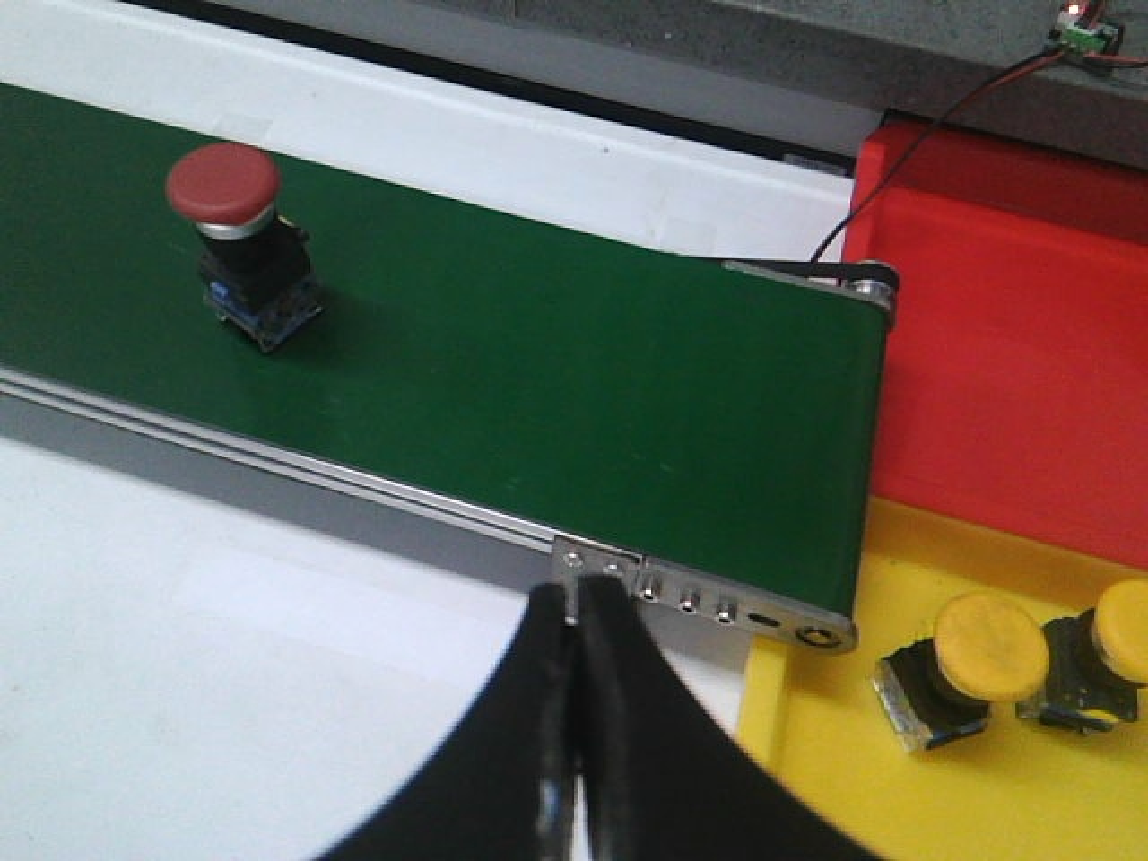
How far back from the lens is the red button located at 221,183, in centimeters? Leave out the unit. 30.8
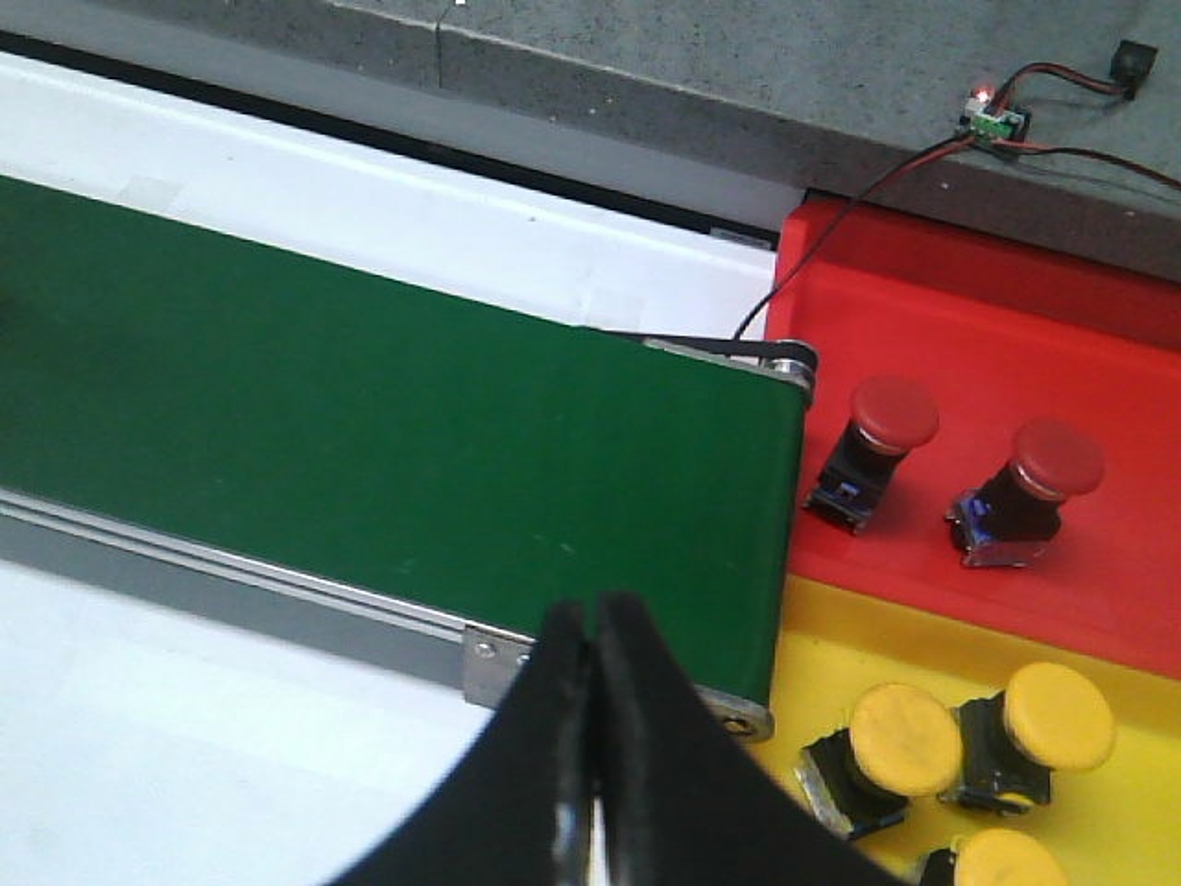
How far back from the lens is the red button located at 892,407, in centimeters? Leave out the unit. 38.9
